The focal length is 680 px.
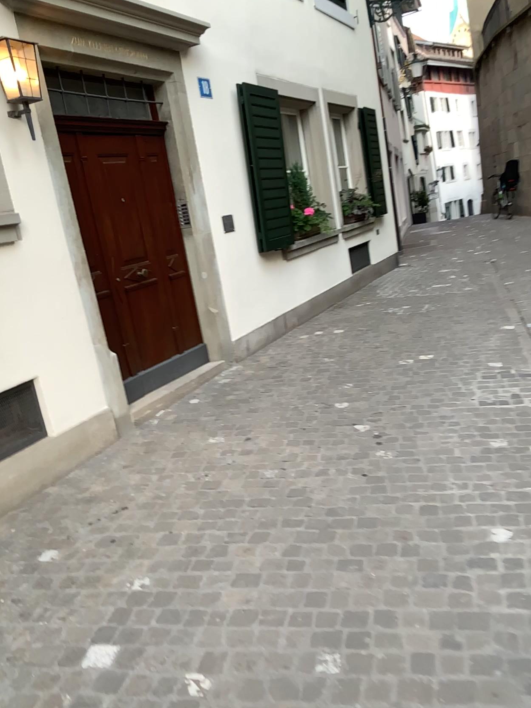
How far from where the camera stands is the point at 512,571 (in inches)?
96.4

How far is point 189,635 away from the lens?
7.73ft

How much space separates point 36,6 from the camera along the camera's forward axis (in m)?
4.00

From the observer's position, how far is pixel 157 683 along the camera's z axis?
7.05ft

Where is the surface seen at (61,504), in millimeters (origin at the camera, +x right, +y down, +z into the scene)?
(-1074, 795, 3603)

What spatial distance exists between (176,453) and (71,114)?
2.37 metres

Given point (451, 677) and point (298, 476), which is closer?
point (451, 677)

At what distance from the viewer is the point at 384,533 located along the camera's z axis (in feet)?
9.32

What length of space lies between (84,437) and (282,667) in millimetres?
2440

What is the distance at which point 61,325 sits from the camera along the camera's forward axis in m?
4.10

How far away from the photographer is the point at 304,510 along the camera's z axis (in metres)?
3.14

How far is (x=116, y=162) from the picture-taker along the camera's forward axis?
495 cm

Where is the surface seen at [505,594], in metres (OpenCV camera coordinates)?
(0.83, 0.83, 2.33)

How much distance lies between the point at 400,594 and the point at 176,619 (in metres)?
0.81

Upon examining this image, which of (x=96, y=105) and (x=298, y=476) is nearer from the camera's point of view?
(x=298, y=476)

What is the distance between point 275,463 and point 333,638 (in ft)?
5.14

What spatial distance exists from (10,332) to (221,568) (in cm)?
186

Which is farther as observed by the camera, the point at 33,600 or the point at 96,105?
the point at 96,105

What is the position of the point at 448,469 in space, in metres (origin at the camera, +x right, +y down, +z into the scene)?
(0.91, 0.58, 3.37)

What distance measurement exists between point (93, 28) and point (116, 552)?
11.2ft

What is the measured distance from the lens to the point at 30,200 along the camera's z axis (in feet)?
13.0

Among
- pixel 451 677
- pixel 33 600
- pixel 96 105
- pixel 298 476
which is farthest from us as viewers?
pixel 96 105

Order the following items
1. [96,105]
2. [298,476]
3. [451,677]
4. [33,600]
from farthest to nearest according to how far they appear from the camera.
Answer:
[96,105] > [298,476] > [33,600] > [451,677]
